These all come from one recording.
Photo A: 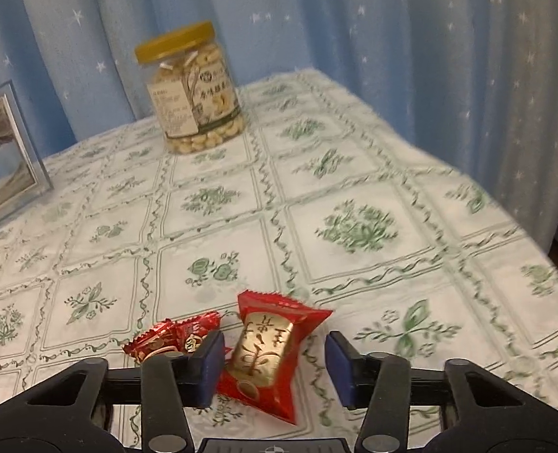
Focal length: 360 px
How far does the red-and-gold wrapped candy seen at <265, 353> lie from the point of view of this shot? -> 6.1 in
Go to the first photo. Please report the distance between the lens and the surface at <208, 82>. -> 14.5 in
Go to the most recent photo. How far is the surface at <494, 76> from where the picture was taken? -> 29.4 in
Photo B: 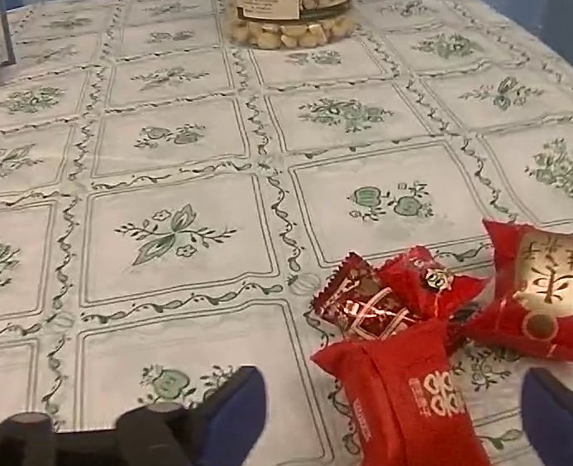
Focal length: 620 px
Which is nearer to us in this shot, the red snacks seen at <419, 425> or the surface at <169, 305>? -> the red snacks seen at <419, 425>
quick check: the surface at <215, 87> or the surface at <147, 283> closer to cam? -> the surface at <147, 283>
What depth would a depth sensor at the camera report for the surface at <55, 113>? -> 14.9 in
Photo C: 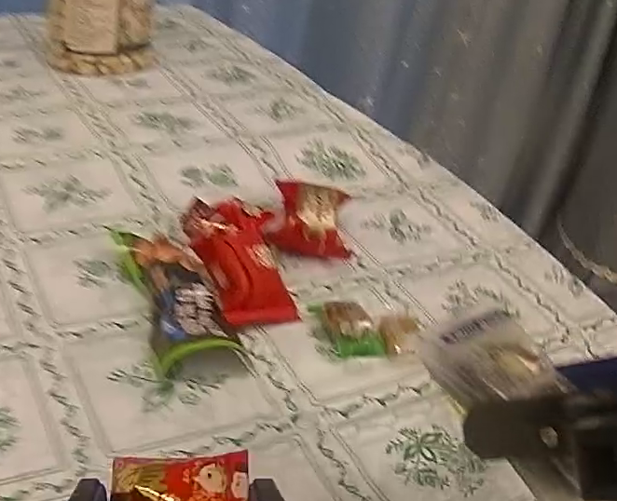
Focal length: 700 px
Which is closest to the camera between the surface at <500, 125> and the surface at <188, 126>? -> the surface at <188, 126>
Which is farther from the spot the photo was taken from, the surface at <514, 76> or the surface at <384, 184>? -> the surface at <514, 76>
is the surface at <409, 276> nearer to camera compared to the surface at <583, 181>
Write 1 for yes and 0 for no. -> 1
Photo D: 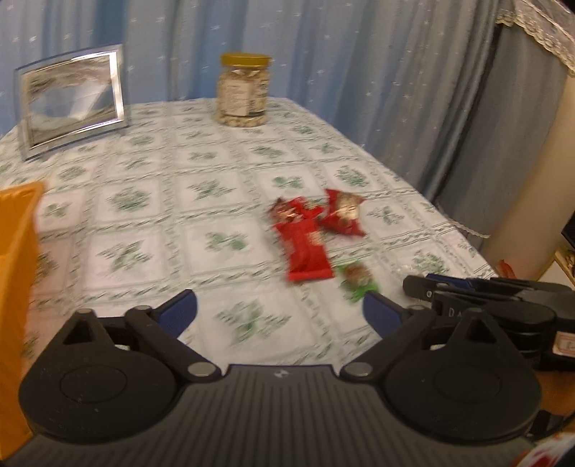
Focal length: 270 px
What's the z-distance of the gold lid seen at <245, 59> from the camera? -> 16.0 in
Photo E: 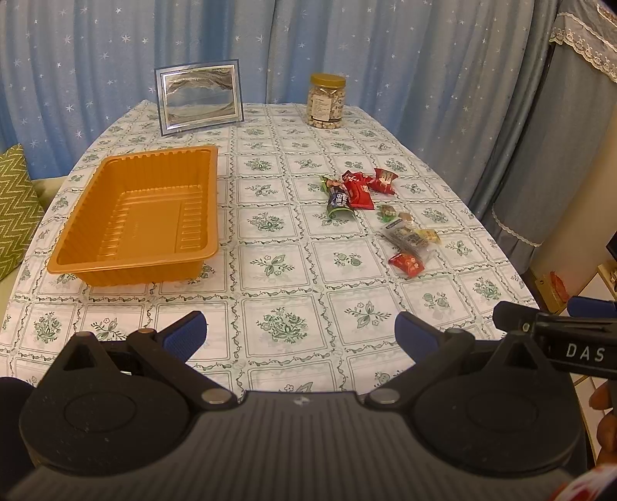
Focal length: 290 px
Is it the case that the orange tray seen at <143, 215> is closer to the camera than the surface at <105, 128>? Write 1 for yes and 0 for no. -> 1
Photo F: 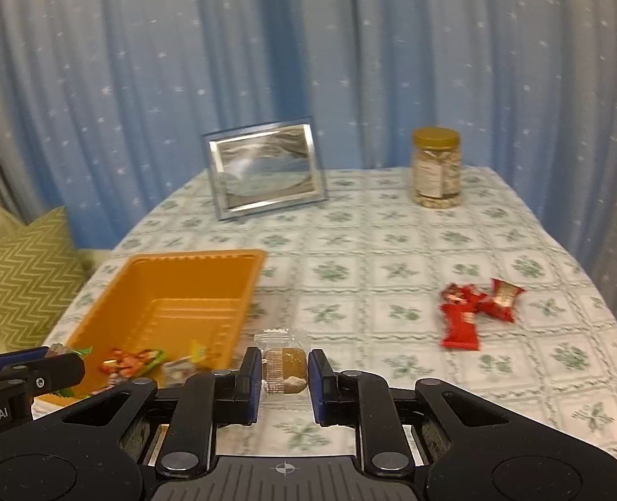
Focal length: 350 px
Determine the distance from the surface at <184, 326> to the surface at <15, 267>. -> 31.8 in
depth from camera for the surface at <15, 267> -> 32.2 in
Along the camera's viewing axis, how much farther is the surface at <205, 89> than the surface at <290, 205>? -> 6.0 in
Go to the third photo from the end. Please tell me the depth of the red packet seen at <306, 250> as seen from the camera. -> 9.1 in
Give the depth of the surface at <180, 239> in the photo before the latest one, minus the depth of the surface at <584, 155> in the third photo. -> -39.5 in
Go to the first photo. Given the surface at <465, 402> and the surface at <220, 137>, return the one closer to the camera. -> the surface at <465, 402>
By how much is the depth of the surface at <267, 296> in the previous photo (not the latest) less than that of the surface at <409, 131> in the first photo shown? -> 18.5 in
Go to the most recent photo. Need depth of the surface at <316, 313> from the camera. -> 17.8 in
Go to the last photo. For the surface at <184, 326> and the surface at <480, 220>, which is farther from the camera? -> the surface at <480, 220>
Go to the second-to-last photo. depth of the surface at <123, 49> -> 25.4 in
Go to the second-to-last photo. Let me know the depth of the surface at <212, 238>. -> 11.9 in
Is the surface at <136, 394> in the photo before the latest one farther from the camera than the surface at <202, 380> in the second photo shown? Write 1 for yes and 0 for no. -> 0
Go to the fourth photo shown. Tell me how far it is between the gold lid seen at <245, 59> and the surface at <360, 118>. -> 22.7 in
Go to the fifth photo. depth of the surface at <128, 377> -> 2.3 in
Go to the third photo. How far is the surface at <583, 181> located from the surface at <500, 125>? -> 8.4 in
